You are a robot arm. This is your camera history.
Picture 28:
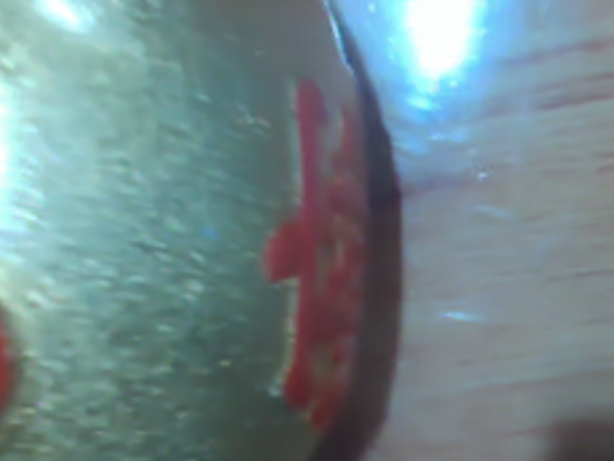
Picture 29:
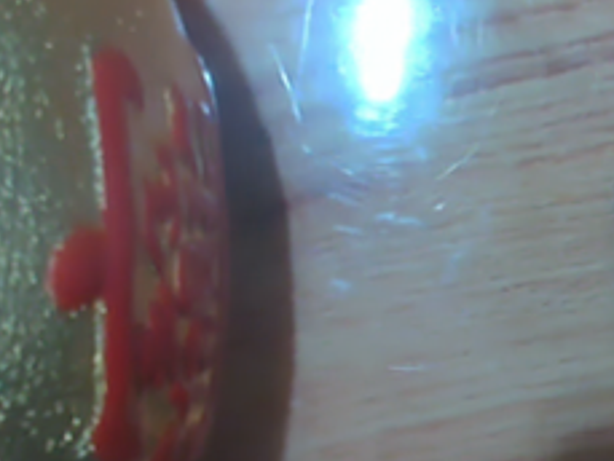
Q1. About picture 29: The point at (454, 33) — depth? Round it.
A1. 25 centimetres.

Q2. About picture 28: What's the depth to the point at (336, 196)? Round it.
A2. 22 centimetres.

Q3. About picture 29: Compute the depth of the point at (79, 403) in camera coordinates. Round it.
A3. 16 centimetres.

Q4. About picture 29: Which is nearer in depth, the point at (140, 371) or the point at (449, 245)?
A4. The point at (140, 371).

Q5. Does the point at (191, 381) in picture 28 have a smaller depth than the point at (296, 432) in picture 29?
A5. Yes.

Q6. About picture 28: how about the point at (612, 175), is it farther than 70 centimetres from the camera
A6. No.

